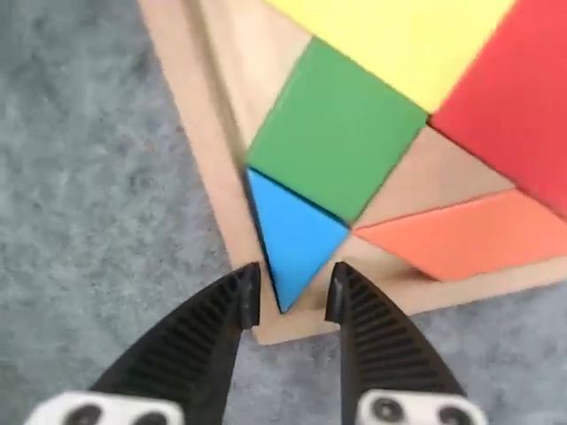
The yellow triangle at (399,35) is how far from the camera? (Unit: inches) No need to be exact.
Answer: It's about 4 in away.
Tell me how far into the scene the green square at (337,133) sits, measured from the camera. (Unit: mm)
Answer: 105 mm, roughly.
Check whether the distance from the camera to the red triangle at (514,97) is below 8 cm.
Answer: no
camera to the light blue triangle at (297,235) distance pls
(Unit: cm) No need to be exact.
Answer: 12 cm.
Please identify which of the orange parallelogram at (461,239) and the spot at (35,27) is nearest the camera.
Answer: Closer: the spot at (35,27)
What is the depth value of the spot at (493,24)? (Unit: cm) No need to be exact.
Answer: 10 cm from the camera.
